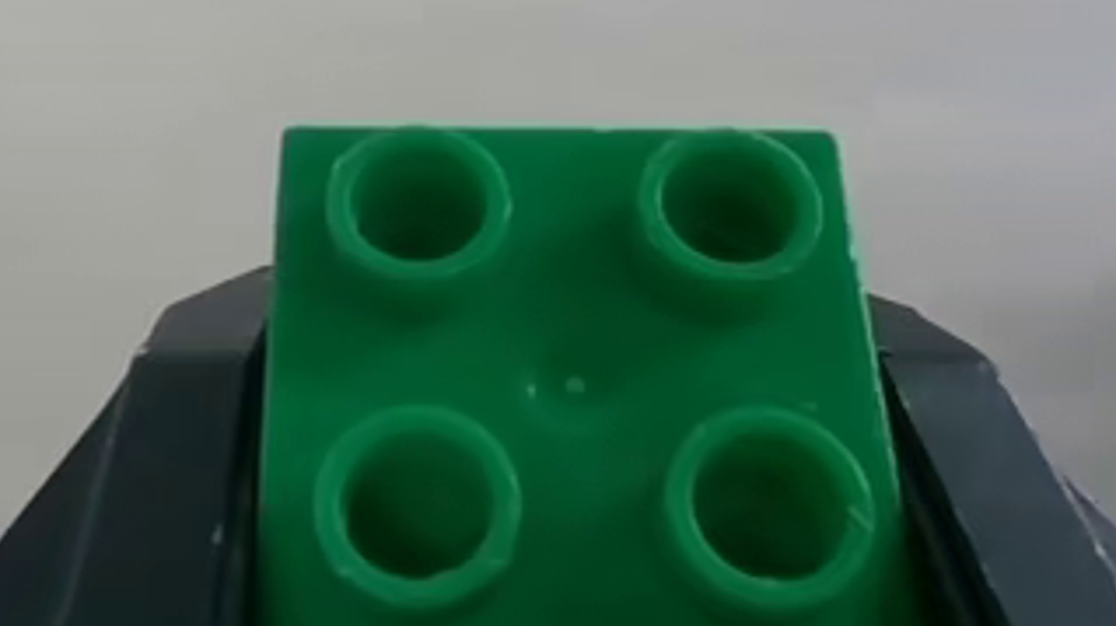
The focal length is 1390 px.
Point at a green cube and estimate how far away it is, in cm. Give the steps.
Position in the image: (571, 435)
Edges: (260, 472), (897, 472)
Apparent size = 897 - 260 = 637 px
Real size ≈ 3.3 cm
Distance from the camera = focal length · real size / apparent size = 1390 · 3.3 / 637 = 7.2 cm
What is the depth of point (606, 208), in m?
0.077
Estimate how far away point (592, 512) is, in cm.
7.0
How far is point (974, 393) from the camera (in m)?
0.076
